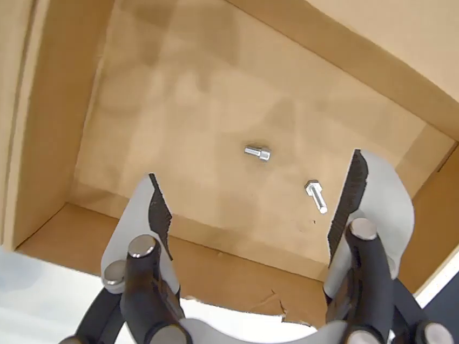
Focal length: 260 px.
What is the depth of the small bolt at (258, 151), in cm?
21.4
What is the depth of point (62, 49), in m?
0.14
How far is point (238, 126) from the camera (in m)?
0.21
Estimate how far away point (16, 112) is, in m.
0.13
